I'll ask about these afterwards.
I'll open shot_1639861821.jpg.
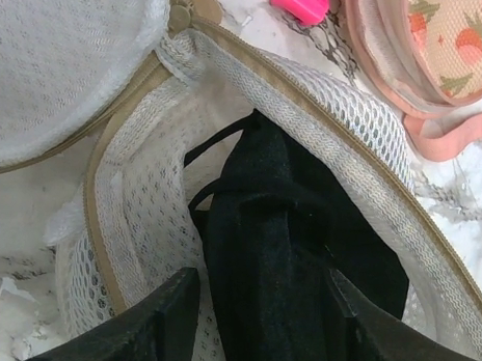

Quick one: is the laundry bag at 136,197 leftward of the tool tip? yes
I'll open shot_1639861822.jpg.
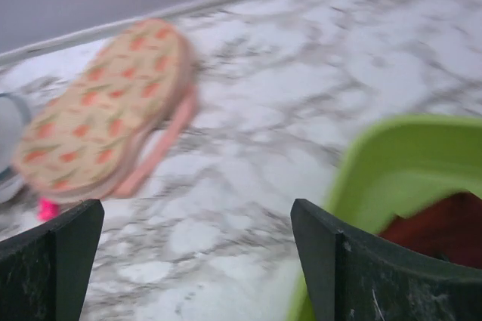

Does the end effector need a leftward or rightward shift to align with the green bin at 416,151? right
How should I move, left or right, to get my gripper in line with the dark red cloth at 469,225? right
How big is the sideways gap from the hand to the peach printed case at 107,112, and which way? left 14.5cm
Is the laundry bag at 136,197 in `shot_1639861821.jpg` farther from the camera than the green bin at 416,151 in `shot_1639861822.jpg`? no
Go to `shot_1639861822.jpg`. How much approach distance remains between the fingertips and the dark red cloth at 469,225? 4.2cm
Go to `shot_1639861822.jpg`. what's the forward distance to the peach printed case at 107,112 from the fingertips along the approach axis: 29.3cm
